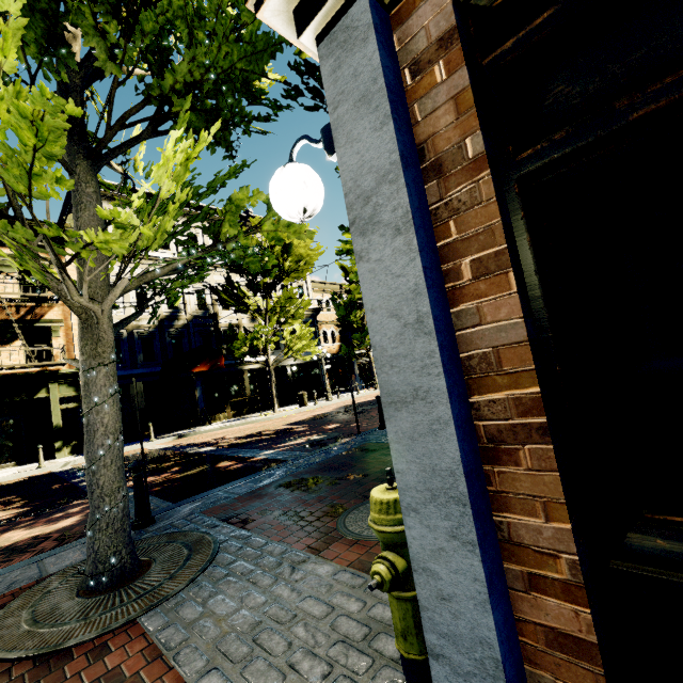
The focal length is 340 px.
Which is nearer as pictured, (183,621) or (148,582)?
(183,621)

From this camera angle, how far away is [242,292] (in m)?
21.1

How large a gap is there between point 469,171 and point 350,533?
3.28m

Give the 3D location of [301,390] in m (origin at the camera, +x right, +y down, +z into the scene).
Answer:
(-3.04, 3.68, 25.91)

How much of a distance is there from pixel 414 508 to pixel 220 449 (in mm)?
10879

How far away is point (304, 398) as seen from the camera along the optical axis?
20.8 meters

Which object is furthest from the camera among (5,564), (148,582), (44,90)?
(5,564)

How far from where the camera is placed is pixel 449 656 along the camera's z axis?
4.15 feet

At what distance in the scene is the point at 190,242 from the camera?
489 cm

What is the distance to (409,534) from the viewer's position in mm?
1362

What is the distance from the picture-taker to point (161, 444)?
15.5 m

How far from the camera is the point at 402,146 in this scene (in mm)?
1340

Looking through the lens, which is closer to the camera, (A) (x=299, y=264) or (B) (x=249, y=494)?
(B) (x=249, y=494)

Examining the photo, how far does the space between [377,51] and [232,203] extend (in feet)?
9.69

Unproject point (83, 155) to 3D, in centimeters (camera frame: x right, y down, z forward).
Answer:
(-274, -198, 363)

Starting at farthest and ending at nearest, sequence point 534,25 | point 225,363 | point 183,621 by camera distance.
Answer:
point 225,363
point 183,621
point 534,25

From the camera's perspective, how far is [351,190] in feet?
4.85

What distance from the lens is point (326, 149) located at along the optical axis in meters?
1.69

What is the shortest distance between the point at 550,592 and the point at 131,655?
2695 mm

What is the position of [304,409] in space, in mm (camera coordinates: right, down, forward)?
(-2150, 3956, 19938)

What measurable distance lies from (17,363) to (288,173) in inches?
754

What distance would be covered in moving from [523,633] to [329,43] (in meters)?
2.51
